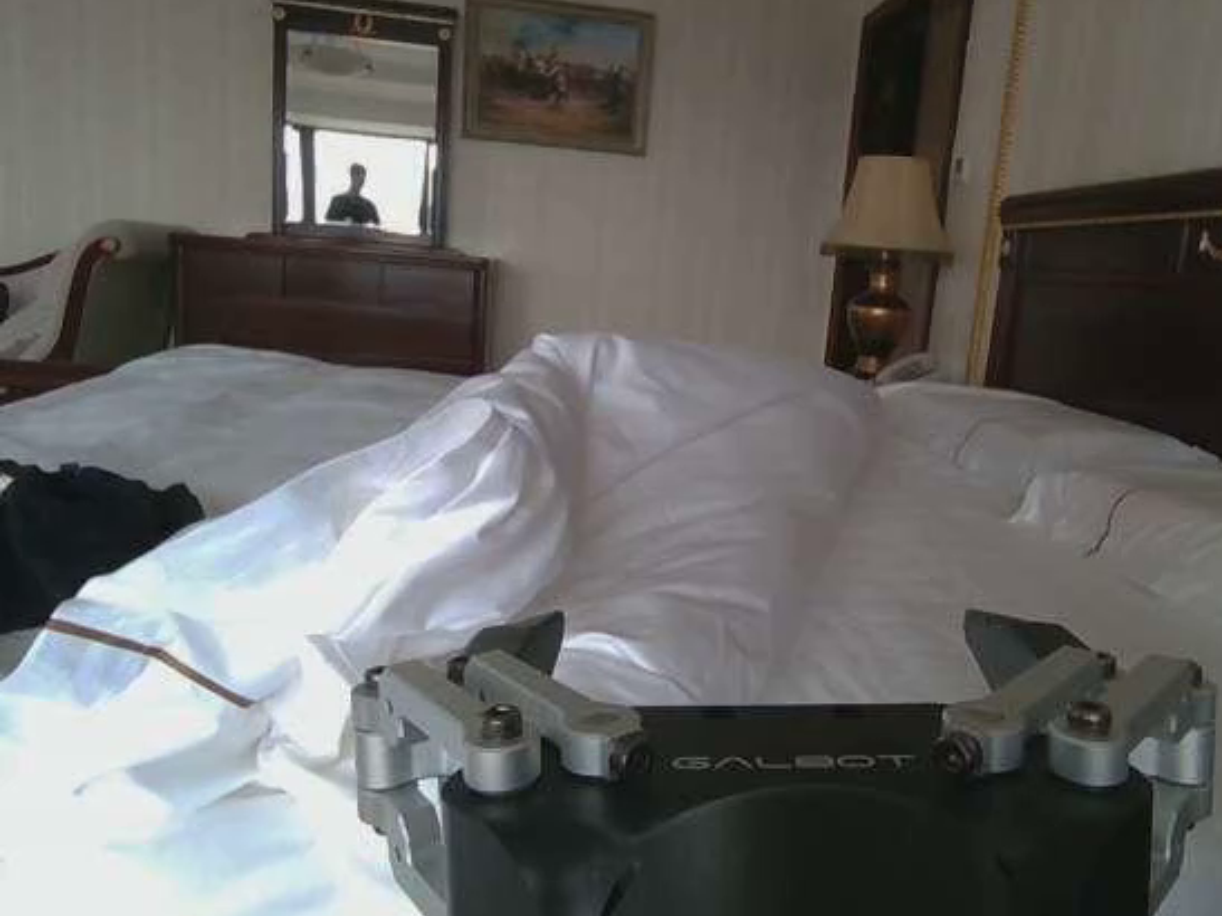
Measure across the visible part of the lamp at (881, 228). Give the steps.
Real span ≈ 57.5 cm
Endpoints: (863, 156), (906, 328)
Span in pixels = √((906 − 863)² + (328 − 156)²) = 177 px
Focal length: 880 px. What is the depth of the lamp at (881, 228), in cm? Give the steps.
Depth = focal length × real span / span in pixels = 880 × 57.5 / 177 = 285.9 cm
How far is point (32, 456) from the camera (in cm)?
103.6
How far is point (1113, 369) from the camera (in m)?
1.971
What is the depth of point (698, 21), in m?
3.900
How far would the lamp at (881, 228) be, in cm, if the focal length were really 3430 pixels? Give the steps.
Depth = focal length × real span / span in pixels = 3430 × 57.5 / 177 = 1114.3 cm
